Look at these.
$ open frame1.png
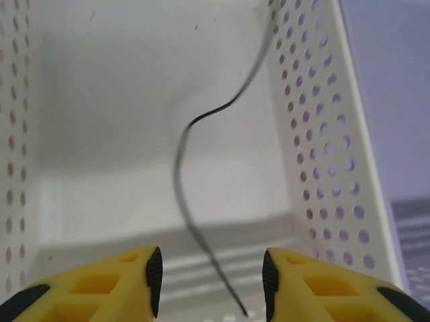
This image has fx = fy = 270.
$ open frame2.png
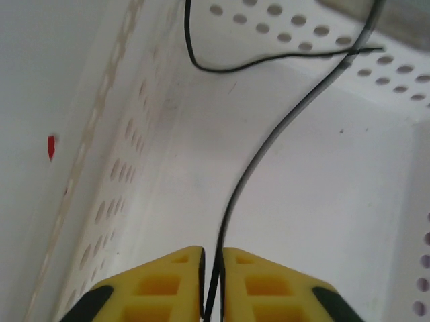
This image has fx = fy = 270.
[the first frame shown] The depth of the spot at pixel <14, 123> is 6.0 inches.
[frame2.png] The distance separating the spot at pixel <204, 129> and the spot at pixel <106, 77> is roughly 3.5 inches.
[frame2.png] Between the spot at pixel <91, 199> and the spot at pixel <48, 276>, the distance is 1.0 inches.
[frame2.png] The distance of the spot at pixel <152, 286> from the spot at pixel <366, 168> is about 6.8 inches.
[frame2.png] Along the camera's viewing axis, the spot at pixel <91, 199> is 3.1 inches out.
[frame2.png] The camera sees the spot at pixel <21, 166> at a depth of 5.6 inches.
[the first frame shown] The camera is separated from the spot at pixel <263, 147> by 9.0 inches.
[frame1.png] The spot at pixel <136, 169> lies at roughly 7.7 inches from the camera.
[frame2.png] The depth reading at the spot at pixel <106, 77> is 3.2 inches.
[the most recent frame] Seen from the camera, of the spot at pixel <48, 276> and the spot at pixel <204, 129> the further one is the spot at pixel <204, 129>.
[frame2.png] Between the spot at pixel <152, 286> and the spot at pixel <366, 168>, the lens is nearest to the spot at pixel <152, 286>.
